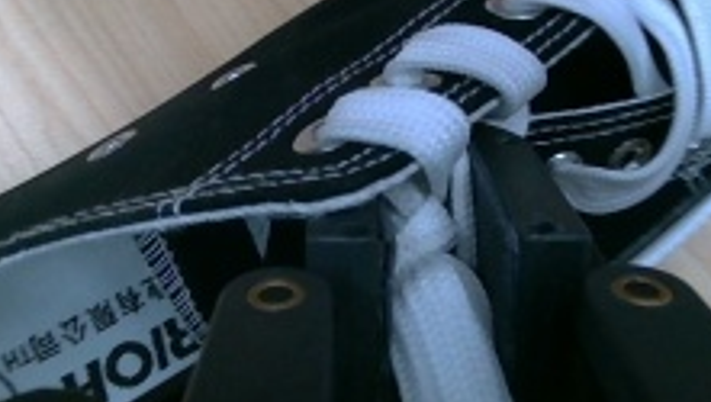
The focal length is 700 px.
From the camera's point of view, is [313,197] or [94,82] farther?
[94,82]

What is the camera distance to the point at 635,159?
0.422 ft

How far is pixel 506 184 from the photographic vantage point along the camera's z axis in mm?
87

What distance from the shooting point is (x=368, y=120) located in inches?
3.64

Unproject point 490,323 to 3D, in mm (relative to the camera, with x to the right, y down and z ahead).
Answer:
(16, 14, 85)

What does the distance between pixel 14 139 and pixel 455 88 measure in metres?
0.110

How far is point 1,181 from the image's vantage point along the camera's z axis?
0.160m

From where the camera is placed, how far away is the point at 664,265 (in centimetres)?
18.2

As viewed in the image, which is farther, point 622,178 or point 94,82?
point 94,82

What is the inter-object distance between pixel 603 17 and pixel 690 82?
22 mm

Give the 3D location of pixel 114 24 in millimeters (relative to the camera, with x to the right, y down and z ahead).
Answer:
(-58, -42, 163)

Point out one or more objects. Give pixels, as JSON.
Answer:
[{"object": "white laces", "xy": [448, 226]}]

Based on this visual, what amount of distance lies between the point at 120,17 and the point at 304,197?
0.100 meters

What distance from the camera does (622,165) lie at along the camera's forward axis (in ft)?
0.424

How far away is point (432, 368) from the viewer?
77 mm

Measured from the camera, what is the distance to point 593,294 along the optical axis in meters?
0.073

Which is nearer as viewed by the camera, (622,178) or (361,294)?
(361,294)

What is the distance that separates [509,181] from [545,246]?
0.014m
